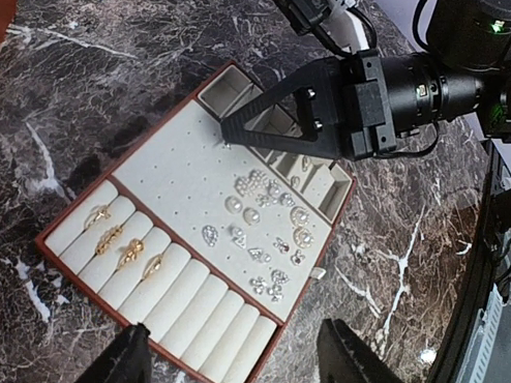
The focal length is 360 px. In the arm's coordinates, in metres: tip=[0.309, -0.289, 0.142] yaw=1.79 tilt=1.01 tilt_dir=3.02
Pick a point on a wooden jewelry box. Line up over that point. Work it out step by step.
Wooden jewelry box: at (198, 240)
Going straight down, the gripper lands at: (135, 333)
Gap right in the image: about 0.031 m
Gap up in the image: about 0.060 m
Image right, in the arm's axes = (cos(yaw), sin(yaw)) = (cos(1.79), sin(1.79)) = (-0.217, 0.976)
Image up, in the arm's axes = (-sin(yaw), cos(yaw)) = (-0.976, -0.217)
Move = gap right * image right + gap up * image up = 0.031 * (-0.217, 0.976) + 0.060 * (-0.976, -0.217) = (-0.065, 0.017) m
Target = tip + move = (0.309, -0.289) + (-0.065, 0.017) = (0.244, -0.272) m
Length of the move = sqrt((-0.065)^2 + 0.017^2) = 0.067 m
Lined up already (within 0.02 m)? 0.067 >= 0.02, so no
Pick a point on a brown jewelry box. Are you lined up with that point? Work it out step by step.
Brown jewelry box: at (192, 95)
Going straight down, the gripper lands at: (135, 333)
Gap right in the image: about 0.022 m
Gap up in the image: about 0.167 m
Image right, in the arm's axes = (cos(yaw), sin(yaw)) = (cos(1.79), sin(1.79)) = (-0.217, 0.976)
Image up, in the arm's axes = (-sin(yaw), cos(yaw)) = (-0.976, -0.217)
Move = gap right * image right + gap up * image up = 0.022 * (-0.217, 0.976) + 0.167 * (-0.976, -0.217) = (-0.168, -0.015) m
Target = tip + move = (0.309, -0.289) + (-0.168, -0.015) = (0.141, -0.304) m
Length of the move = sqrt((-0.168)^2 + (-0.015)^2) = 0.169 m
Lined up (within 0.02 m)? 0.169 >= 0.02, so no
